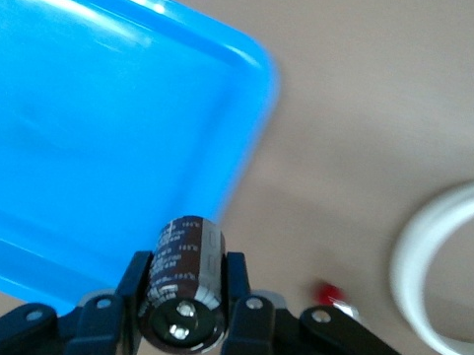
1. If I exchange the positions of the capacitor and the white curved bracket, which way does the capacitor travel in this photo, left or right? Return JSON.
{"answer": "right"}
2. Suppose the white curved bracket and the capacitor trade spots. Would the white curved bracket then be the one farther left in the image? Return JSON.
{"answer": "yes"}
